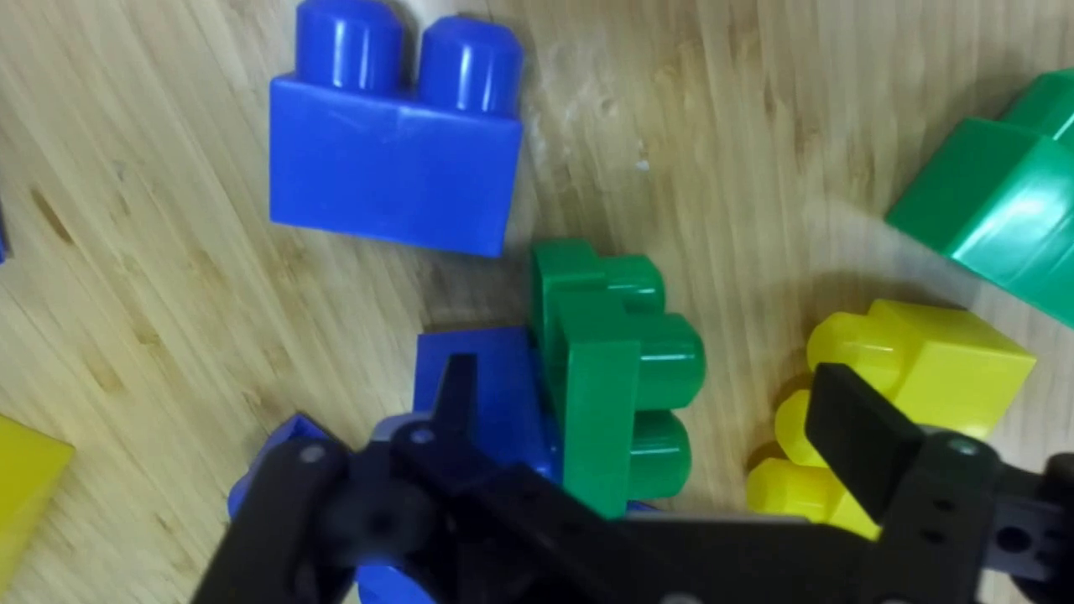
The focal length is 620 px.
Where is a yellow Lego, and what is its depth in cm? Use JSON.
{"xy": [948, 369], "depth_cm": 19.0}
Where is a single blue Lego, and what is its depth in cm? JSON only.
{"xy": [395, 159], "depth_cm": 15.6}
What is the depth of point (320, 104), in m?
0.15
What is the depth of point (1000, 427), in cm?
24.4
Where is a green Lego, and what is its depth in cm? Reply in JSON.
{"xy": [600, 377], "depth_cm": 14.8}
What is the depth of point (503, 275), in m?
0.21
